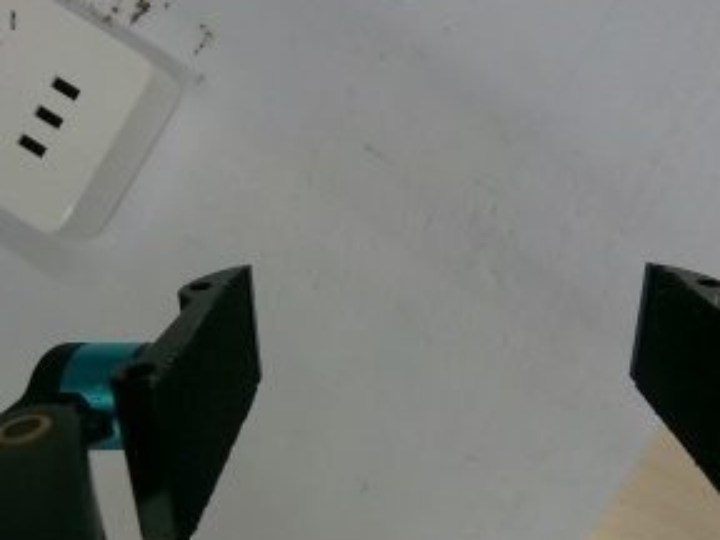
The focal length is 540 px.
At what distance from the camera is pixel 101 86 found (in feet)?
0.753

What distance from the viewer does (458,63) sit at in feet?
0.811

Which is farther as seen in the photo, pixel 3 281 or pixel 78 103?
pixel 3 281

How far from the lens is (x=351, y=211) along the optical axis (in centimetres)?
25.1

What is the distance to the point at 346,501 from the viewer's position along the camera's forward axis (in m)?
0.250

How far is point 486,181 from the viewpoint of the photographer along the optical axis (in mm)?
246

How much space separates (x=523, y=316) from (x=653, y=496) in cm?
11.1

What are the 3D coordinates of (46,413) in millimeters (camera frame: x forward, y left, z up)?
(67, 37, -17)

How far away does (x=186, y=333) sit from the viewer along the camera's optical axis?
0.259 ft

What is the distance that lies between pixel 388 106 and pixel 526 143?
0.065 m

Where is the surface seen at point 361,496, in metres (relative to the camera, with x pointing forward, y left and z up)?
(0.249, -0.001, -0.104)

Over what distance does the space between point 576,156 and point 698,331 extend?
17.7 centimetres

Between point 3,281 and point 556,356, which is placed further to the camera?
point 3,281

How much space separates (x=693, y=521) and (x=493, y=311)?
143mm

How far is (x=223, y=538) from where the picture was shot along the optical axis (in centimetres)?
25.5

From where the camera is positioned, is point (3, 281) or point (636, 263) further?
point (3, 281)

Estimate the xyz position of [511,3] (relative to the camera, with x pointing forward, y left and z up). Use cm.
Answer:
(24.5, -7.0, 12.2)

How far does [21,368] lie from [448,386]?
0.202 m

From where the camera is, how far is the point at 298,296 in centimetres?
25.3

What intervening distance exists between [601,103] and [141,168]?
215mm

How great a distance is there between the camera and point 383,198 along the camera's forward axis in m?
0.250
